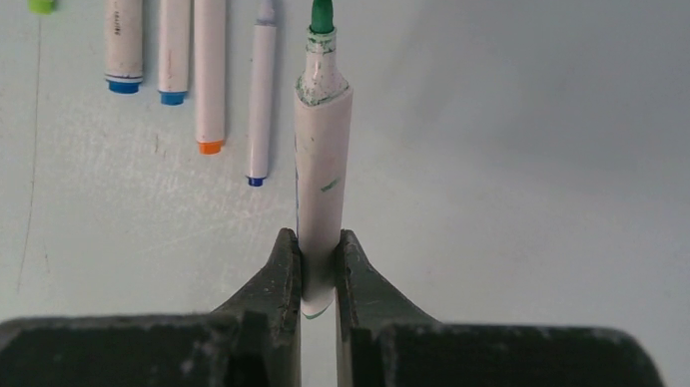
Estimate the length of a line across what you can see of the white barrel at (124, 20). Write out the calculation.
Physical span ≈ 1.5 cm
Edge pixels: (105, 20), (142, 20)
Span in the image = 142 − 105 = 37 px
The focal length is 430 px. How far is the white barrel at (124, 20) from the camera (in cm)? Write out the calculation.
Distance from the camera = focal length × physical span ÷ span in the image = 430 × 1.5 ÷ 37 = 17.4 cm
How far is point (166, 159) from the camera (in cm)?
21.4
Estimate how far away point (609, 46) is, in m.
0.16
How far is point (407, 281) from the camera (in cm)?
21.3
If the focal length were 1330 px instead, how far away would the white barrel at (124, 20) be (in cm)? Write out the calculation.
Distance from the camera = focal length × physical span ÷ span in the image = 1330 × 1.5 ÷ 37 = 53.9 cm
